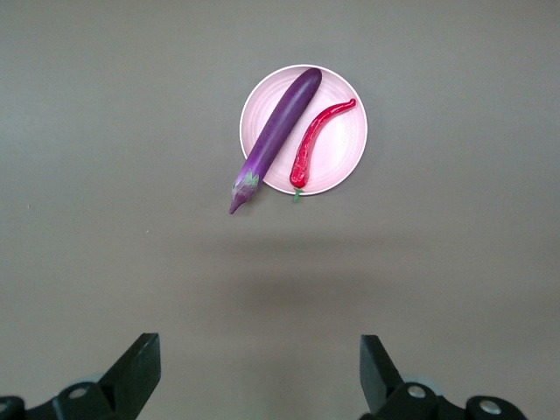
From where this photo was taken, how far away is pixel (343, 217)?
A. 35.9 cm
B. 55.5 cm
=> B
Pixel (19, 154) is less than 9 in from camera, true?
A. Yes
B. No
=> B
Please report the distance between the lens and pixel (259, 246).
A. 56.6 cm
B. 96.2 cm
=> A
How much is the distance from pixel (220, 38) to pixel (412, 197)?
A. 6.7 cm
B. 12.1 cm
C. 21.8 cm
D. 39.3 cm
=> D
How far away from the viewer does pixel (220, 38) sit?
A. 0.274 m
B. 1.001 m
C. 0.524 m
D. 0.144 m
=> C
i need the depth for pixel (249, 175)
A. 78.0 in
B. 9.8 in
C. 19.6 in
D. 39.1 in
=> C
